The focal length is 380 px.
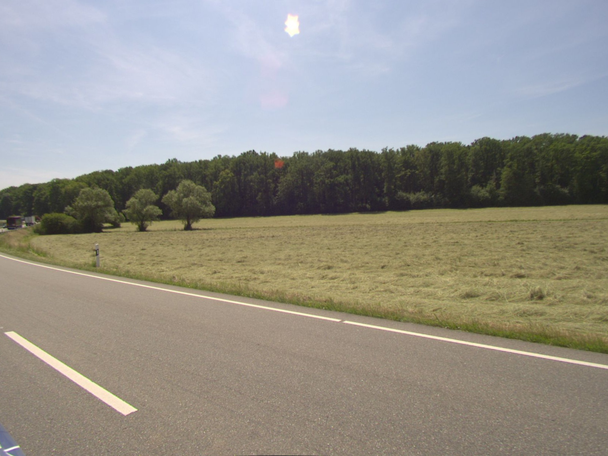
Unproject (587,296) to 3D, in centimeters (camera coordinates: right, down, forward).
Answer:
(810, 192, 1137)

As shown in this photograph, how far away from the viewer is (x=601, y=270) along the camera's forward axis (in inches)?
605

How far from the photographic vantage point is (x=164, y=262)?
2940 cm

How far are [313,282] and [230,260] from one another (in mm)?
13065

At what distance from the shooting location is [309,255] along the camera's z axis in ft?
91.3

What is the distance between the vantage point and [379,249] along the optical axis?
31580 millimetres

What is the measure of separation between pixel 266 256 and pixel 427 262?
44.3 feet

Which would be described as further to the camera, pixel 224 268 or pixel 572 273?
pixel 224 268

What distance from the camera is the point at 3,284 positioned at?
1096cm

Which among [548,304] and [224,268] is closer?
[548,304]

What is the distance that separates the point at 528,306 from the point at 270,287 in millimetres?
9343

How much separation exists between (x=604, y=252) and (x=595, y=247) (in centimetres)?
231

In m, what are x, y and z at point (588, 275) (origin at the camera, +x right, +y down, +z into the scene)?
(10.83, 1.77, 15.19)

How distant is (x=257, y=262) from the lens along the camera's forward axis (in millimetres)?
26873

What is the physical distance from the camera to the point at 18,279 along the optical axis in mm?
12329

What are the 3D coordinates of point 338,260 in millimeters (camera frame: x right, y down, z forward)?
(2183, 2003, 24579)

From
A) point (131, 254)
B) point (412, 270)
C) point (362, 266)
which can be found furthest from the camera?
point (131, 254)

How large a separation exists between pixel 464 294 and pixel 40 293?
12.4 metres

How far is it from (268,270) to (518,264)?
12329 mm

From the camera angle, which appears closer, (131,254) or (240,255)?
(240,255)

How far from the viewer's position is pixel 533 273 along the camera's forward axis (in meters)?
15.7

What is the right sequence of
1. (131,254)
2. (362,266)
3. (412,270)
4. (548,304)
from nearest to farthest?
(548,304), (412,270), (362,266), (131,254)

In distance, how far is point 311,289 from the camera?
1530 cm
